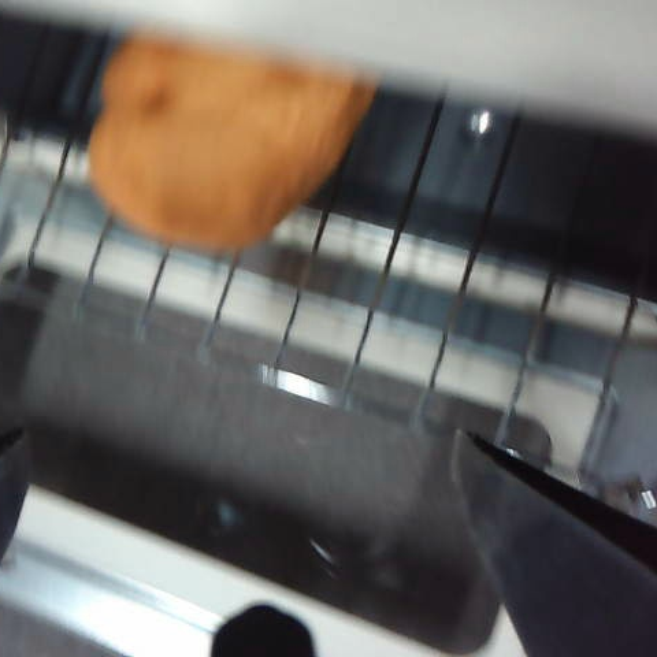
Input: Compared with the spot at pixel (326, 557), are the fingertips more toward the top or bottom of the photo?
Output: The fingertips are closer to the top edge than the spot at pixel (326, 557).
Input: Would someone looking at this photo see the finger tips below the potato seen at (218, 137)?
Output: Yes.
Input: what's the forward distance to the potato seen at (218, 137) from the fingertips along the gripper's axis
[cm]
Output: The forward distance from the fingertips along the gripper's pointing direction to the potato seen at (218, 137) is 3.0 centimeters.
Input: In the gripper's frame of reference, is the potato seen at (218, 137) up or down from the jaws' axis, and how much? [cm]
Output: In the gripper's frame, the vertical correction needed to align with the potato seen at (218, 137) is 6.2 centimeters up.
